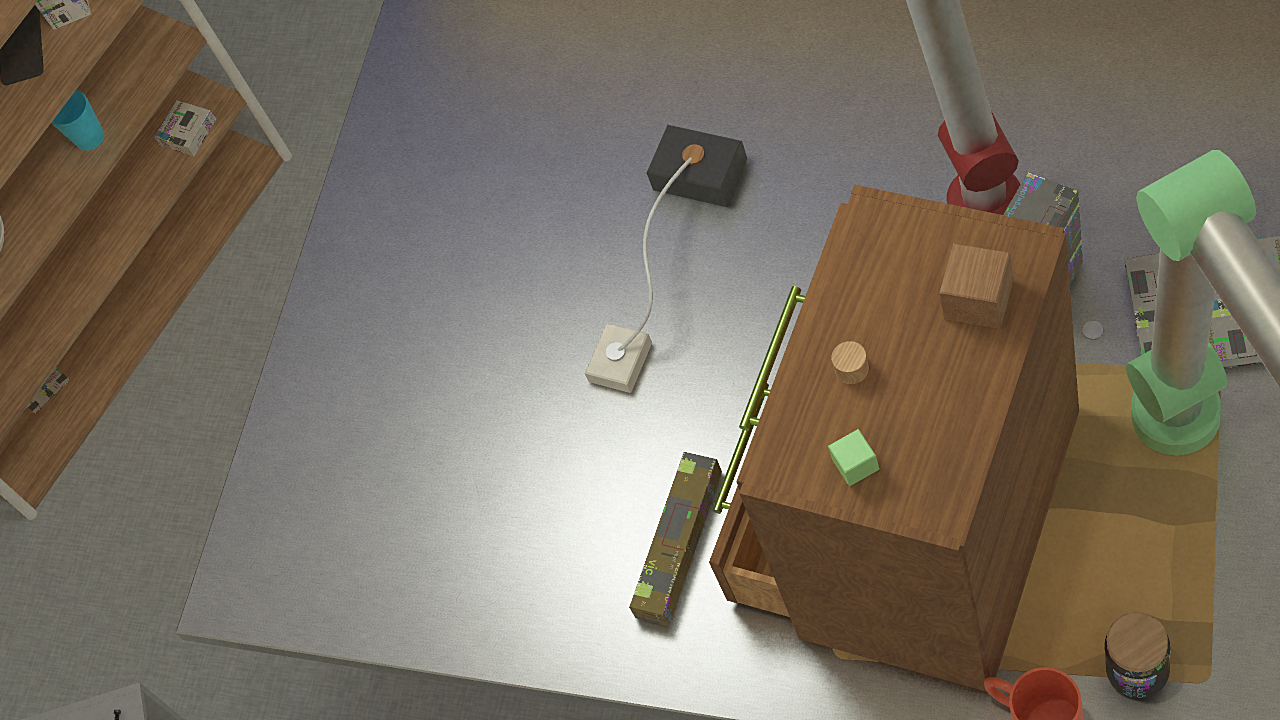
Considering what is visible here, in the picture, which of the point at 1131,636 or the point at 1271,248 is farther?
the point at 1271,248

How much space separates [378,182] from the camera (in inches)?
114.34

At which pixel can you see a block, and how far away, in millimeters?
(976, 286), 2127 millimeters

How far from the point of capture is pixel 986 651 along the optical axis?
232.5 cm

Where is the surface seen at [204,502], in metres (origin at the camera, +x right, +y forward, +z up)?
(-0.750, 3.810, -0.245)

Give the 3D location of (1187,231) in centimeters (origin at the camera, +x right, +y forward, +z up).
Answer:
(50.3, 203.2, 11.8)

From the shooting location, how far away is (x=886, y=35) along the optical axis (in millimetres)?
2845

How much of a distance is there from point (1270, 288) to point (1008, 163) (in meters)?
0.592

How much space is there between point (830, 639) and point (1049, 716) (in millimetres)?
251

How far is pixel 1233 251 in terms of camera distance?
201.9 cm

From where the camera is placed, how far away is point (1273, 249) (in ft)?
8.425

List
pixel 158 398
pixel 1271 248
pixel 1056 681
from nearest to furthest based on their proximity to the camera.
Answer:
pixel 1056 681 → pixel 1271 248 → pixel 158 398

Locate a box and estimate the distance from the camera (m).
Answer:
(675, 539), 2.540 m

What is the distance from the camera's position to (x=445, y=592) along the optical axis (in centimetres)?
260.9

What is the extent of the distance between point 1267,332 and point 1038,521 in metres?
0.513

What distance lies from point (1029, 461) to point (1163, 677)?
0.278 m

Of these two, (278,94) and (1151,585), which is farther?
(278,94)

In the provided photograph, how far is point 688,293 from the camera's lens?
2729 mm

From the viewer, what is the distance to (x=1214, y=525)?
245.1 centimetres
